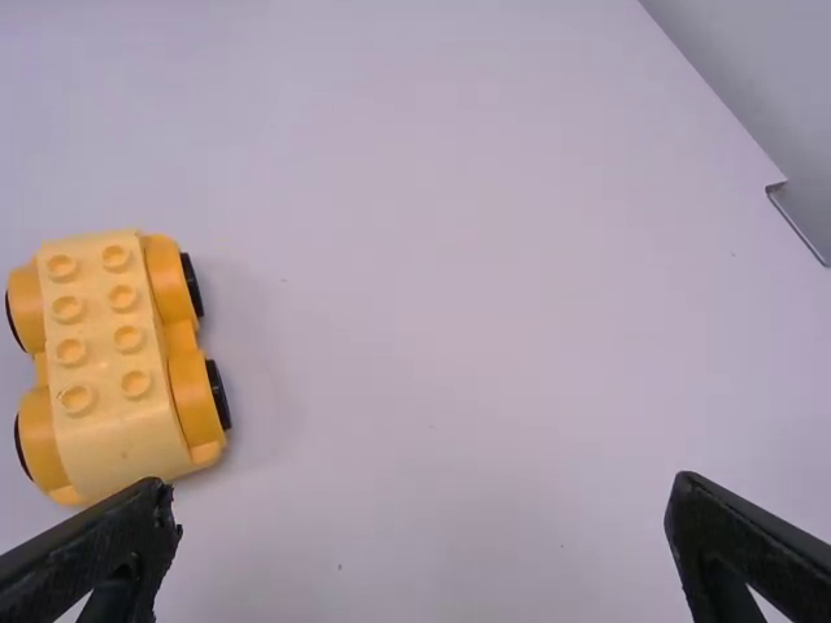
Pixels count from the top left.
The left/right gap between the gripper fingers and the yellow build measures 8.9 centimetres to the left.
